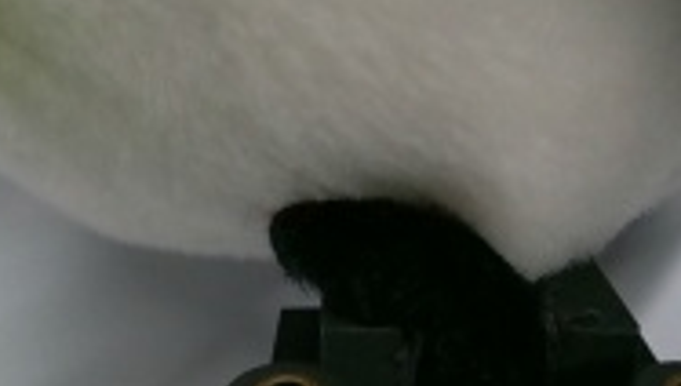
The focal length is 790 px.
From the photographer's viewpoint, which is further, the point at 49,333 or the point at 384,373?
the point at 49,333

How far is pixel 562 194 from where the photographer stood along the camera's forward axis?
93 millimetres

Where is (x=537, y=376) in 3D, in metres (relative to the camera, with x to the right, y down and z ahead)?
(0.020, 0.019, 0.079)

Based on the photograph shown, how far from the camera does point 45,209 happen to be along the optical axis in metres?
0.161

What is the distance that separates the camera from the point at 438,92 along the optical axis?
0.318 ft

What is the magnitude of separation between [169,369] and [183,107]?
64 millimetres

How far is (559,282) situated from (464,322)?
0.043ft

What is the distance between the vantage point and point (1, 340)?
14.3cm

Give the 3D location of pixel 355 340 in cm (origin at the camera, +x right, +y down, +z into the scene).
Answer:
(0.1, 1.4, 7.6)

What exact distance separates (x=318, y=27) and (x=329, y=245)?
26mm

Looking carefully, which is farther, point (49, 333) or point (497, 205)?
point (49, 333)

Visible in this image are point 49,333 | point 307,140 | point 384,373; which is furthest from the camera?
point 49,333

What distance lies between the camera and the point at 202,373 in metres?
0.153

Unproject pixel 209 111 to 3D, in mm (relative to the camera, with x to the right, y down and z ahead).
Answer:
(-17, -11, 105)

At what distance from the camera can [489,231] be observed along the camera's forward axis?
0.306ft

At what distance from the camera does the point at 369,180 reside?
0.091 metres

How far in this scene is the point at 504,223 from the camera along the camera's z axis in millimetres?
92

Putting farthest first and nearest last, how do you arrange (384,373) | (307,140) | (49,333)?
(49,333), (307,140), (384,373)

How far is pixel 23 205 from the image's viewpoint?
16.0cm

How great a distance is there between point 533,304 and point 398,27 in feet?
0.117

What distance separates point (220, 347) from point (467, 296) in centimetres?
8.6
